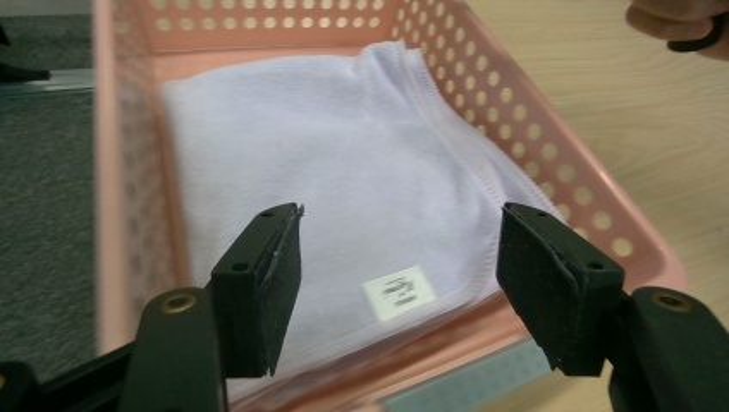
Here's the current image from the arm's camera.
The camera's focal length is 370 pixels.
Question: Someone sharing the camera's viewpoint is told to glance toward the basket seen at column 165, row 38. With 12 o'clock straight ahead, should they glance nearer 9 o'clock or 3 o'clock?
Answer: 9 o'clock

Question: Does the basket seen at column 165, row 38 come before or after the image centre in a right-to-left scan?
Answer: after

